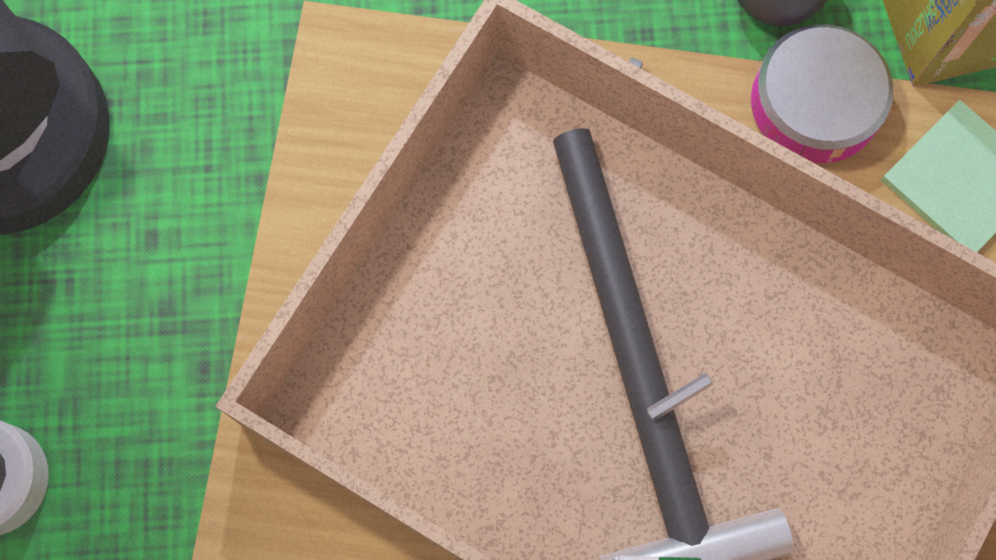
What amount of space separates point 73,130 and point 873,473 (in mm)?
536

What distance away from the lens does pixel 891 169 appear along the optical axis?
32.96 inches

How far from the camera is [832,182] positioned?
0.765m

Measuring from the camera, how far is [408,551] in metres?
0.786

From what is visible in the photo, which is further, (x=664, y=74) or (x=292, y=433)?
(x=664, y=74)

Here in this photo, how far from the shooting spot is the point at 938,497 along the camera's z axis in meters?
0.790

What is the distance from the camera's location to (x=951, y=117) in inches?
33.30

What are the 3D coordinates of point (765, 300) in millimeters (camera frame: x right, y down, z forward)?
(168, 13, 821)

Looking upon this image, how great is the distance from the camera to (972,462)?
78.7cm

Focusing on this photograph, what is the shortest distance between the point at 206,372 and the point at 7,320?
13.1cm

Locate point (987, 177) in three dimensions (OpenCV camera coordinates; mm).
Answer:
(312, -66, 836)

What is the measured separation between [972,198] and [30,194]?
590 mm

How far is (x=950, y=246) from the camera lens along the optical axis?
0.755m

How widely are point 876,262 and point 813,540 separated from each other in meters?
0.179

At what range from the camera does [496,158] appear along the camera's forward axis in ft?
2.774

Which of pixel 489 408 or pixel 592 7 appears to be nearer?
pixel 489 408
